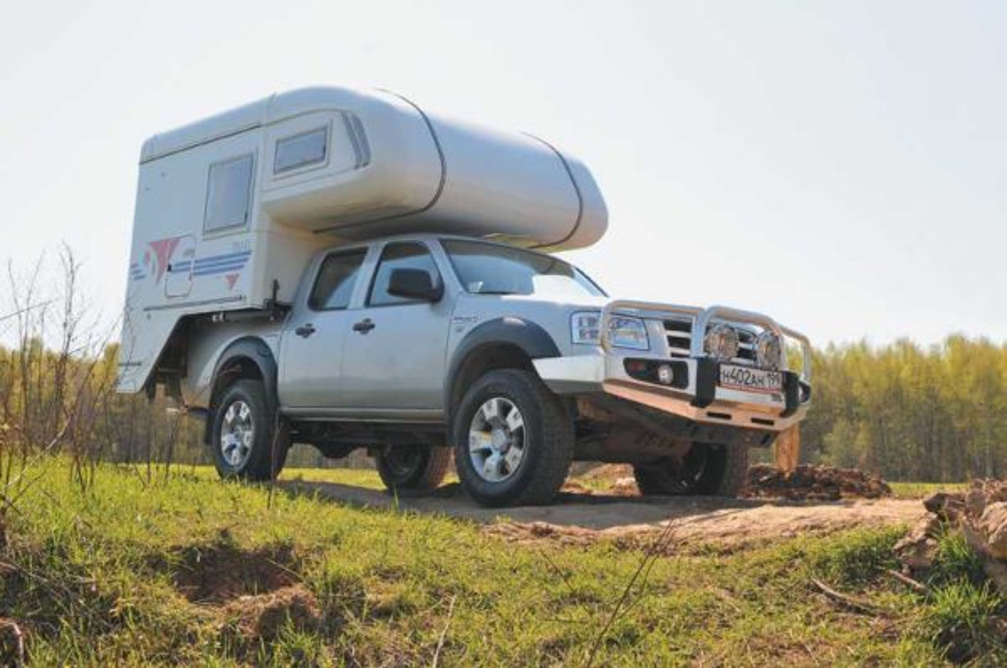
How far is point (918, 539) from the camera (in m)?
4.580
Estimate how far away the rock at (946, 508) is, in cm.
488.7
